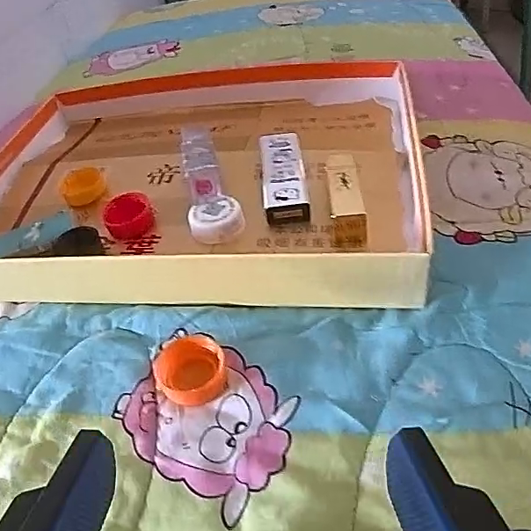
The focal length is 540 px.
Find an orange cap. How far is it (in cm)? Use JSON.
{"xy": [189, 367], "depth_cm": 23.9}
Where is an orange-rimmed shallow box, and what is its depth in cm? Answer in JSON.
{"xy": [350, 110], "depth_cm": 39.2}
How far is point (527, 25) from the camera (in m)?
0.978
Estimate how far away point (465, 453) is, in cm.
19.2
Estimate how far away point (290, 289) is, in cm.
25.0
